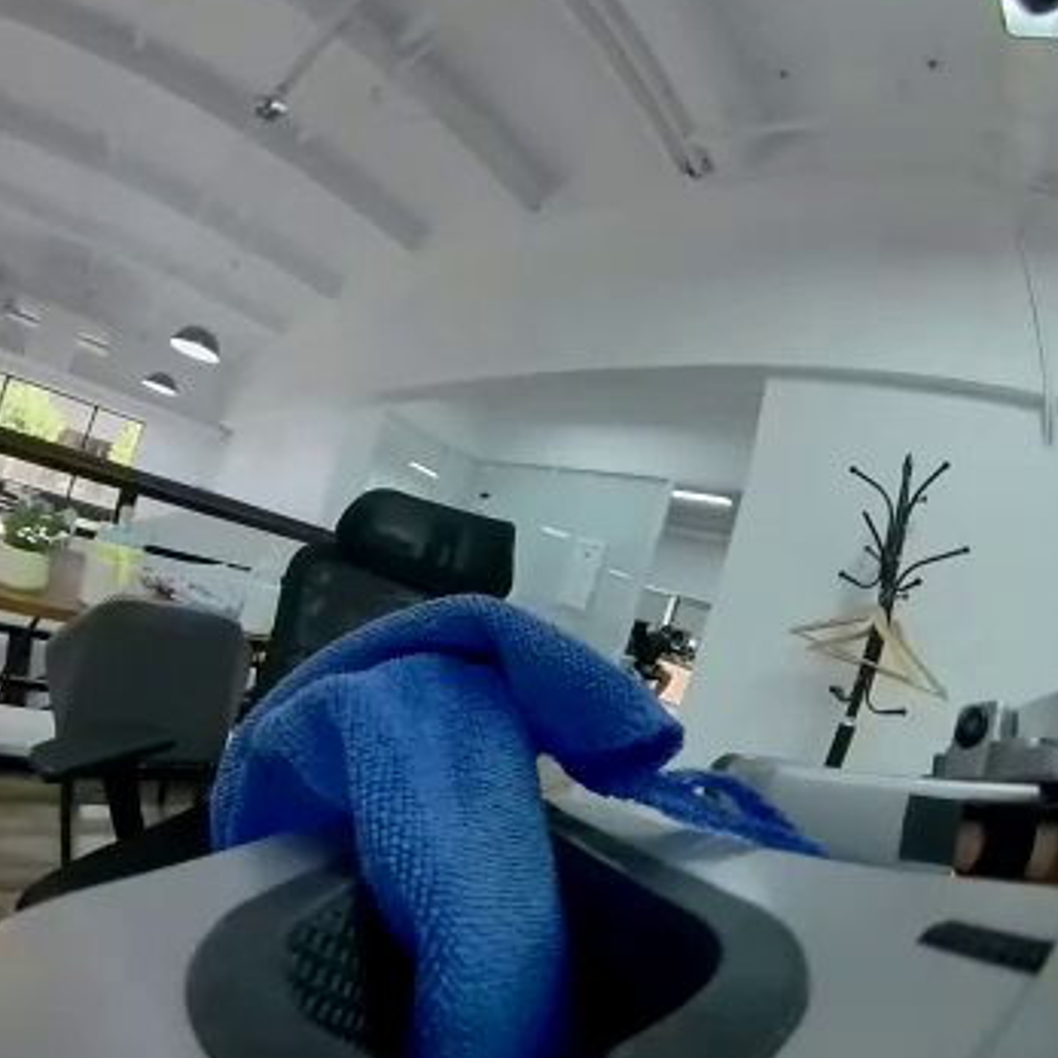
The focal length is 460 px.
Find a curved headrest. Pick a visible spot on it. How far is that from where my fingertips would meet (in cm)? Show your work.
Where the fingertips would meet: at (515, 796), depth ≈ 11.0 cm
Curved headrest: at (443, 550), depth ≈ 86.4 cm
Forward = object depth − fingertip depth = 86.4 − 11.0 = 75.4 cm
Right of the fingertips ≈ -8.3 cm
Down from the fingertips ≈ -12.0 cm
Distance = √(forward² + right² + down²) = √(75.4² + (-8.3)² + (-12.0)²) = 76.8 cm
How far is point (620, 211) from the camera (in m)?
2.162
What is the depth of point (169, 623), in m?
0.786
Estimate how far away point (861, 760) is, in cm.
111.1
